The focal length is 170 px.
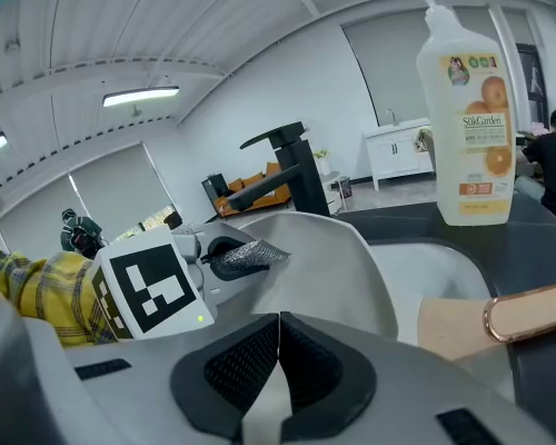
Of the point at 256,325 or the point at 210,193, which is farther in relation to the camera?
the point at 210,193

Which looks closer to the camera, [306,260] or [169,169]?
[306,260]

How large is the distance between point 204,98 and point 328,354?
433.0 centimetres

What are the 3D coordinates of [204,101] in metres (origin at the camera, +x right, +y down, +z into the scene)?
(-1.595, -2.617, 3.057)

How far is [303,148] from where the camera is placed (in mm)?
242

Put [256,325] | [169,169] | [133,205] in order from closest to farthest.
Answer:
[256,325]
[133,205]
[169,169]

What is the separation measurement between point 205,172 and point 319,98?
308.5cm

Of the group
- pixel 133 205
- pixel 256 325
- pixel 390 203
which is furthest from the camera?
pixel 133 205

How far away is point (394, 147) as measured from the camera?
1.82m

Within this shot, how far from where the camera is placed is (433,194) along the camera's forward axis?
4.962 feet

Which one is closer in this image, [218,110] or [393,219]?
[393,219]

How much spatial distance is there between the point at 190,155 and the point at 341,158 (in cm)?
347.3

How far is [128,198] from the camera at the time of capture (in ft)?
9.37

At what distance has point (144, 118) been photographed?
2791 mm

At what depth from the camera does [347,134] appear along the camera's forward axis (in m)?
2.34

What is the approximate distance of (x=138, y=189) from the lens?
300.1 centimetres

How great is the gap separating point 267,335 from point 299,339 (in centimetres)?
2.0

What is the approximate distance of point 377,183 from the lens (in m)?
2.12

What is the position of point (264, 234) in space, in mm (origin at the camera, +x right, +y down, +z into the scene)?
(-24, 20, 289)

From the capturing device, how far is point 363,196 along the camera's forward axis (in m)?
2.13

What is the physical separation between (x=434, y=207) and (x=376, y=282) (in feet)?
0.60

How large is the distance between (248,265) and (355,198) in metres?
2.26

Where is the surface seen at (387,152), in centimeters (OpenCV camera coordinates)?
(142.3, -92.3, 188.7)
